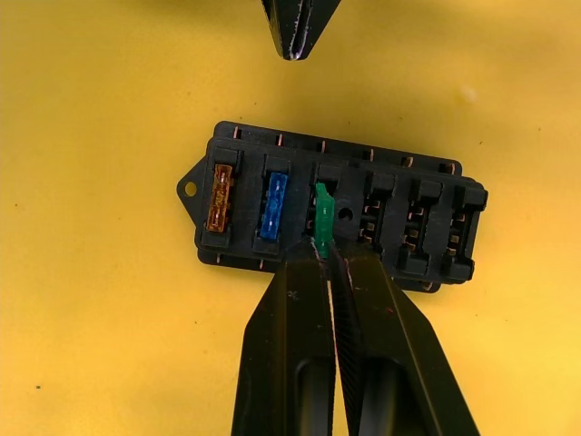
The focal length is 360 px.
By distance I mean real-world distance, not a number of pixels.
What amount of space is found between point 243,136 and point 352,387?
0.296 ft

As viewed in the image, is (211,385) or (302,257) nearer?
(302,257)

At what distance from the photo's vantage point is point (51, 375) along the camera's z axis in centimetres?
13.4

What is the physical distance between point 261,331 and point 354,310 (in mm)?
18

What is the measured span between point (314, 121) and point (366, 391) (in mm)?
102

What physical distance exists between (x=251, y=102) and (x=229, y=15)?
32mm

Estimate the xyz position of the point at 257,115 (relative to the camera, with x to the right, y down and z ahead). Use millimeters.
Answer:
(-12, -38, 135)

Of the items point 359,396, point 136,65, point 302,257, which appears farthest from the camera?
point 136,65

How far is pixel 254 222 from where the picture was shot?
0.377ft

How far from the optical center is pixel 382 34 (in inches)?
5.36

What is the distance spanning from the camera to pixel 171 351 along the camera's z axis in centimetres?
13.7

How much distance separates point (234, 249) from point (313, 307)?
0.180ft

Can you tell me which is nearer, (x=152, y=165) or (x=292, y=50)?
(x=292, y=50)

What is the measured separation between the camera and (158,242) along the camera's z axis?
0.440 feet

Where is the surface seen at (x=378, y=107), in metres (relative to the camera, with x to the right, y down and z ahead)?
(0.035, -0.043, 0.139)

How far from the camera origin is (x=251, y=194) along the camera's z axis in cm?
11.4

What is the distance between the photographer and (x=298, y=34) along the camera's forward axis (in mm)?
93

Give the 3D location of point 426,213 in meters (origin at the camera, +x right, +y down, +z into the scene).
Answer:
(0.046, -0.001, 0.119)

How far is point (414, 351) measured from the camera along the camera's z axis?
0.199ft

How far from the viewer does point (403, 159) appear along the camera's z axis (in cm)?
13.4

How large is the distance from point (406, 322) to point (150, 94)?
118mm

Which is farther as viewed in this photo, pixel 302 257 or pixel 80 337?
pixel 80 337

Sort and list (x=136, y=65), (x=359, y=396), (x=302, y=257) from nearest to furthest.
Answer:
(x=359, y=396), (x=302, y=257), (x=136, y=65)
